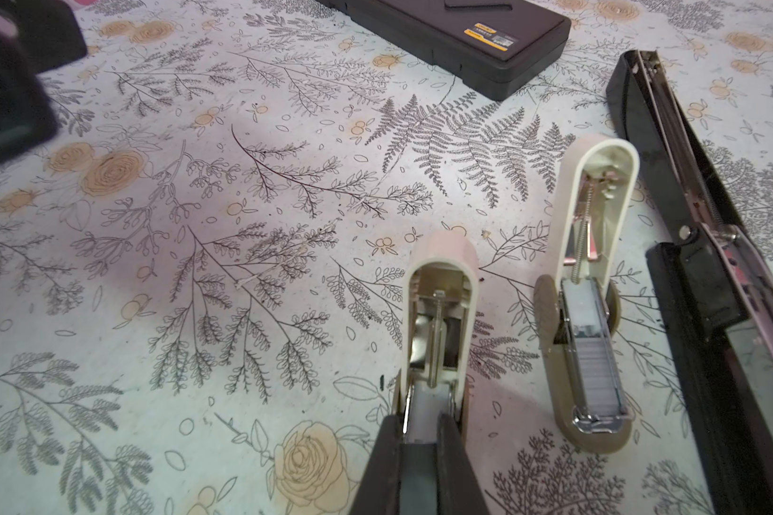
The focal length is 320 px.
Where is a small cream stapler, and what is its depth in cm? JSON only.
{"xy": [574, 298], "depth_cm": 13.4}
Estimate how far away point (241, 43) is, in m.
0.289
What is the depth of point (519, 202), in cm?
18.9
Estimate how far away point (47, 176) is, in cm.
21.0
